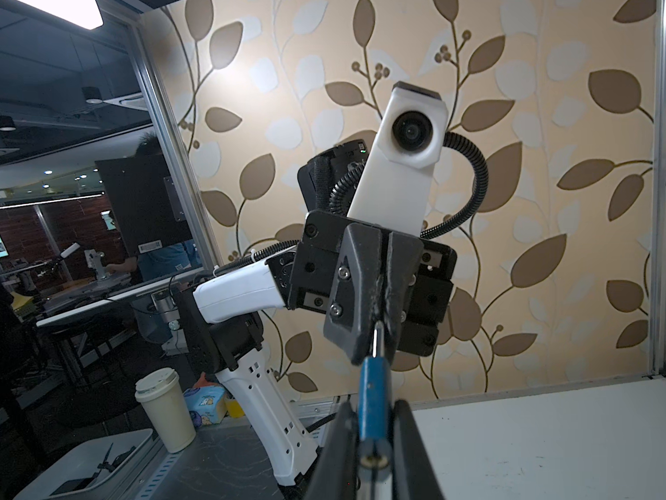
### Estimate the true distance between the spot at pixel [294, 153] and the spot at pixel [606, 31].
Straight line: 26.4 inches.

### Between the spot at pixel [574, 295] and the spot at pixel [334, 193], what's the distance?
Straight line: 27.9 inches.

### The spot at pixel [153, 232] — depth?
That's 34.5 inches.

